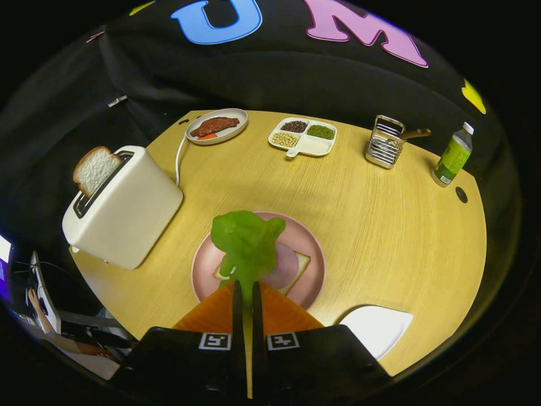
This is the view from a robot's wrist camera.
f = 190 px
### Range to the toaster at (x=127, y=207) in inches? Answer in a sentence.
The distance from the camera to the toaster at (x=127, y=207) is 9 inches.

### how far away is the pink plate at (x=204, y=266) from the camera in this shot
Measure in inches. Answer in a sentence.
The scene depth at the pink plate at (x=204, y=266) is 11 inches.

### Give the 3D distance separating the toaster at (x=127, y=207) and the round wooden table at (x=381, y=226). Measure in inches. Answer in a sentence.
Taking depth into account, the toaster at (x=127, y=207) and the round wooden table at (x=381, y=226) are 17 inches apart.

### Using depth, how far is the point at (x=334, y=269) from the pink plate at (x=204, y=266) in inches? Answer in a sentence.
The distance from the point at (x=334, y=269) to the pink plate at (x=204, y=266) is 8 inches.

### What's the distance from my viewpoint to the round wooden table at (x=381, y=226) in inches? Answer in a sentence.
From where the picture was taken, the round wooden table at (x=381, y=226) is about 12 inches away.

